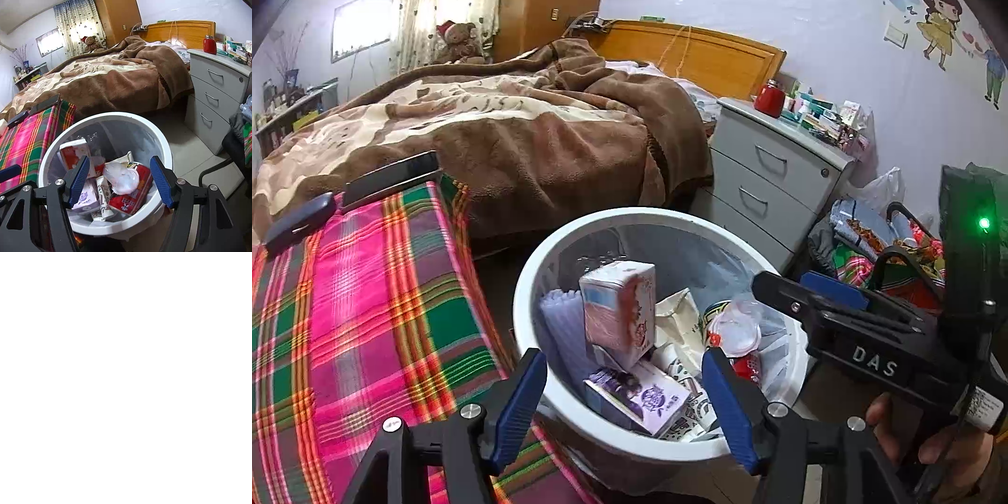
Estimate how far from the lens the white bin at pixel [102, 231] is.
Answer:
0.097m
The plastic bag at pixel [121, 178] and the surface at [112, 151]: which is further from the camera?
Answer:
the surface at [112, 151]
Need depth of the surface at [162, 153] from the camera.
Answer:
0.175m
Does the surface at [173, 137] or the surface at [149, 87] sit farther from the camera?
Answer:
the surface at [173, 137]
